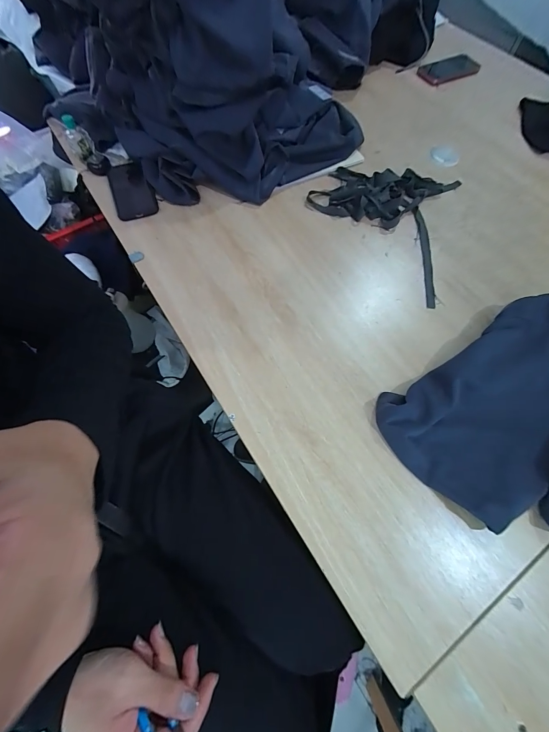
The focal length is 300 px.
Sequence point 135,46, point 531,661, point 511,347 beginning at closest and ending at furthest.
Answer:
point 531,661 < point 511,347 < point 135,46

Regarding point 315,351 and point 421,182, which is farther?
point 421,182

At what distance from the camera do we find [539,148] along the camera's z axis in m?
0.680

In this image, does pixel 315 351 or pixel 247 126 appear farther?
pixel 247 126

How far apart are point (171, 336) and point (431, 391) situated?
0.687 metres

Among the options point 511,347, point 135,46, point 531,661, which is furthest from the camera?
point 135,46

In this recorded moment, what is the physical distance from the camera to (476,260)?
1.782 feet

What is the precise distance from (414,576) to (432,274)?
18.11 inches

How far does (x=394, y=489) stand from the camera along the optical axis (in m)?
0.380

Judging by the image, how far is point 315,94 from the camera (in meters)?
0.607

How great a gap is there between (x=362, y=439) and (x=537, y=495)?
212 millimetres

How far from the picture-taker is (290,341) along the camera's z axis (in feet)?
1.525

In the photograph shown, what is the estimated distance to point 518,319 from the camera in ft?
1.429

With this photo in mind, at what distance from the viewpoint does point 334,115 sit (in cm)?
62.5

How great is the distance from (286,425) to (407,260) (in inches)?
14.64

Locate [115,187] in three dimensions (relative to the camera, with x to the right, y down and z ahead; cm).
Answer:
(-32.7, -36.9, 61.1)

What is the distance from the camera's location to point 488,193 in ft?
2.026

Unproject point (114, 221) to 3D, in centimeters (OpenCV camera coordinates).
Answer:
(-30.6, -27.6, 56.5)

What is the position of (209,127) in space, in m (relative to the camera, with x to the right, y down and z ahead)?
(-0.118, -0.432, 0.536)

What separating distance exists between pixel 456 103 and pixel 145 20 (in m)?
0.724

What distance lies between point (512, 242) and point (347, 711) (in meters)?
1.343

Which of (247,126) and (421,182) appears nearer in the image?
(247,126)

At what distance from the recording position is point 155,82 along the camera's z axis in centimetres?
53.5
